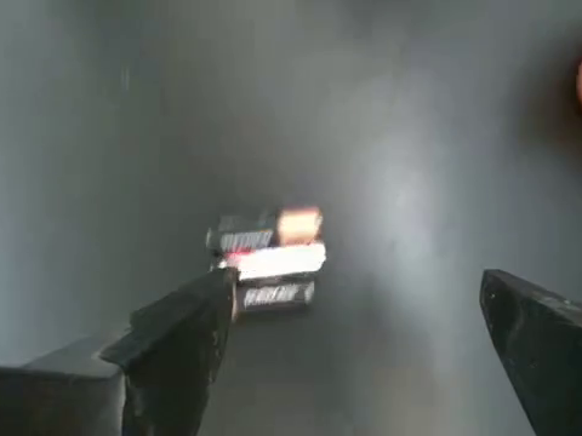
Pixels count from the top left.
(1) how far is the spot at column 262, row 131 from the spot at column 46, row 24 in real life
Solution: Best guess: 13.0 centimetres.
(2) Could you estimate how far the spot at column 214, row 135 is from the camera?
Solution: It's 20.5 centimetres away.
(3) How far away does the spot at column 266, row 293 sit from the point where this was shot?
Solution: About 18.5 centimetres.
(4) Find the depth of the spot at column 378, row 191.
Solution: Estimated at 19.8 centimetres.
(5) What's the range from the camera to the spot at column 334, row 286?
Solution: About 19.2 centimetres from the camera.
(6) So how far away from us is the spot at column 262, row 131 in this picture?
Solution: I'd estimate 20.5 centimetres.
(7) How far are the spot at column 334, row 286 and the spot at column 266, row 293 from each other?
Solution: 3.4 centimetres or so.
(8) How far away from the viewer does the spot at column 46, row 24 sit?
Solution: Approximately 21.7 centimetres.
